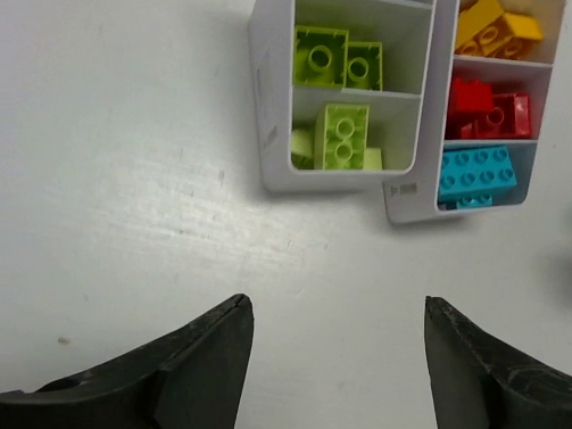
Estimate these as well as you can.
Where does the green brick at (320, 57) sit, left or right, with respect to the gripper?

left

Please estimate how far the green brick at (320, 57) lies ahead of the gripper tips along its pointing axis.

around 17.8 cm

